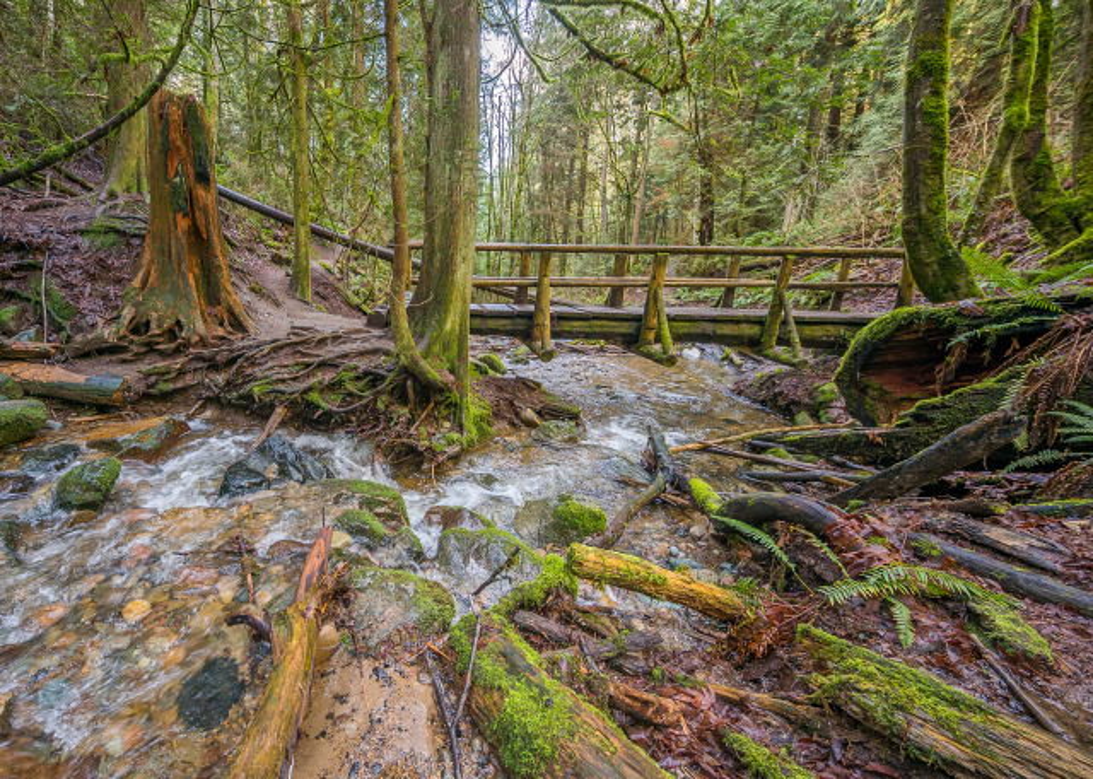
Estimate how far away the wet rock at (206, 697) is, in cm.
182.5
